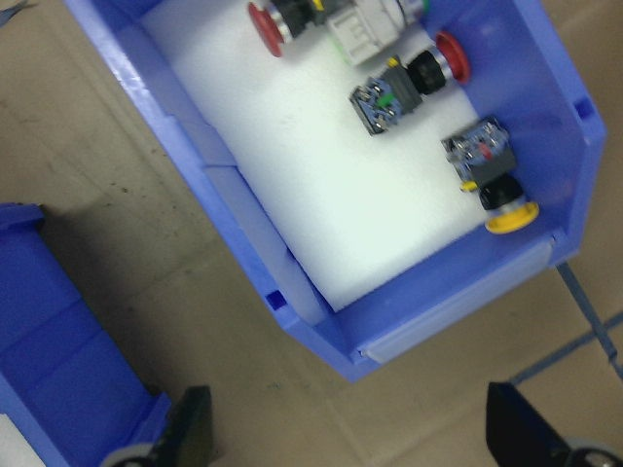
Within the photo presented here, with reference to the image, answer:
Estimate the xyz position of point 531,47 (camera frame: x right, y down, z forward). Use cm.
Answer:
(11.1, -9.5, 23.0)

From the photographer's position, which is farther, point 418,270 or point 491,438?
point 418,270

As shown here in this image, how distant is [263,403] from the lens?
39.8 cm

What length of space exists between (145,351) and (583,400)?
0.391 metres

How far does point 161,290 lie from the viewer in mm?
380

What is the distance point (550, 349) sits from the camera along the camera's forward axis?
15.59 inches

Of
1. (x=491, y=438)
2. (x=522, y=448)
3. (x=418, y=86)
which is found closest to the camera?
(x=522, y=448)

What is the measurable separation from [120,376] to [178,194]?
15.4 cm

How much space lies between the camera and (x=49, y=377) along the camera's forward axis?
0.926 feet

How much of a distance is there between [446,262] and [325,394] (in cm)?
16.0

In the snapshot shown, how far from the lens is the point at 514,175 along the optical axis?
13.12 inches

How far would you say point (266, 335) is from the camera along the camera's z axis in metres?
0.388

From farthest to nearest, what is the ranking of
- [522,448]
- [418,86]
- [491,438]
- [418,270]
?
[418,270], [418,86], [491,438], [522,448]

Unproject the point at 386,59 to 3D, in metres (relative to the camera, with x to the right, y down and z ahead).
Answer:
(0.053, -0.127, 0.331)

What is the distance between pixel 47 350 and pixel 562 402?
0.420 metres

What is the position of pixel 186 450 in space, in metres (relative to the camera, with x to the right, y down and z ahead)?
(-0.034, 0.057, 0.118)

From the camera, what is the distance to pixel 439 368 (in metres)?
0.397

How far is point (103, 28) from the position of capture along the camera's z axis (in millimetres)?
216

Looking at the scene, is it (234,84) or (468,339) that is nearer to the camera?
(234,84)

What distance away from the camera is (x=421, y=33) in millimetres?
327

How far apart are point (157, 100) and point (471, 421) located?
1.215 ft

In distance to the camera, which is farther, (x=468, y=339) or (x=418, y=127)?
(x=468, y=339)

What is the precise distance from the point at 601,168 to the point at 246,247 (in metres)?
0.305
